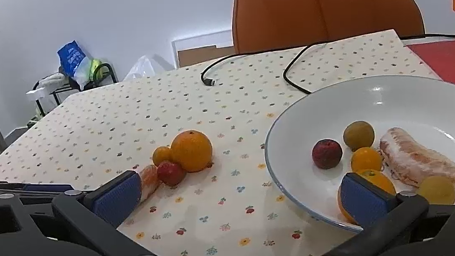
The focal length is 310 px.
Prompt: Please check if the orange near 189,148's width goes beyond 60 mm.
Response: No

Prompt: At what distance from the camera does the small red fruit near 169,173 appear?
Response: 276 mm

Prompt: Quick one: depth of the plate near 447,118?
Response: 244 mm

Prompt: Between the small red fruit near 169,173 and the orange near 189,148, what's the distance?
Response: 30 mm

